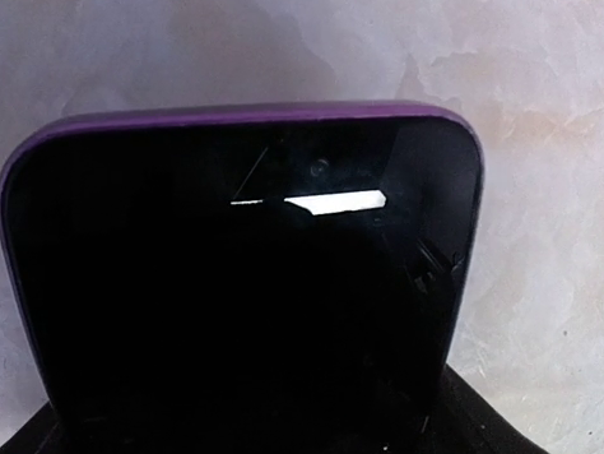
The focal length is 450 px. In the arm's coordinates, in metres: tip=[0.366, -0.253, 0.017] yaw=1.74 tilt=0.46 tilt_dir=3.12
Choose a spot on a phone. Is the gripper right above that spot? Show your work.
Phone: pixel (240, 282)
Spot straight below the gripper: (259, 390)
Error right in the image ~ -0.005 m
Error up in the image ~ 0.032 m
Image right, in the arm's axes = (cos(yaw), sin(yaw)) = (cos(1.74), sin(1.74)) = (-0.168, 0.986)
Image up, in the arm's axes = (-sin(yaw), cos(yaw)) = (-0.986, -0.168)
Move = error right * image right + error up * image up = -0.005 * (-0.168, 0.986) + 0.032 * (-0.986, -0.168) = (-0.031, -0.010) m
New position = tip + move = (0.366, -0.253) + (-0.031, -0.010) = (0.335, -0.263) m
Distance to move = sqrt((-0.031)**2 + (-0.010)**2) = 0.033 m
Lined up (within 0.02 m)? 0.033 >= 0.02, so no
